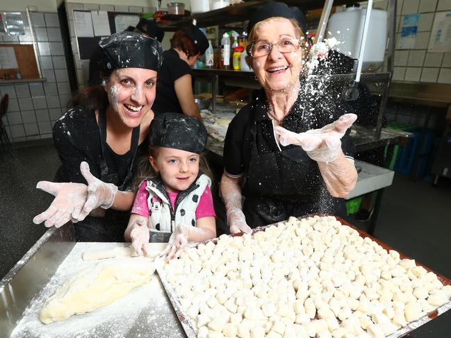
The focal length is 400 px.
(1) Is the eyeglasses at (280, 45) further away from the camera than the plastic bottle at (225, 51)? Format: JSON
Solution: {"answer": false}
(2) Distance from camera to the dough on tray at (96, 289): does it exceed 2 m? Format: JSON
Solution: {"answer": false}
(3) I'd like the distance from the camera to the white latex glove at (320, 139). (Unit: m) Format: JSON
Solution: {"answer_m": 1.060}
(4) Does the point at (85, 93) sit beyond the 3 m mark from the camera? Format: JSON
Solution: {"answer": false}
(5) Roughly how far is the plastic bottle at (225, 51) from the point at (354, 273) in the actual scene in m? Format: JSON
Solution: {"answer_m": 1.448}
